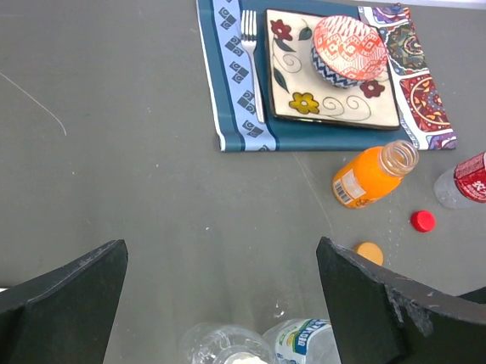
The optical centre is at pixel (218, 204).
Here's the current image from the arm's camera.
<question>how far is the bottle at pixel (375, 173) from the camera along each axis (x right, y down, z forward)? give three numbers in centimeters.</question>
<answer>(18.9, -3.7, 39.6)</answer>
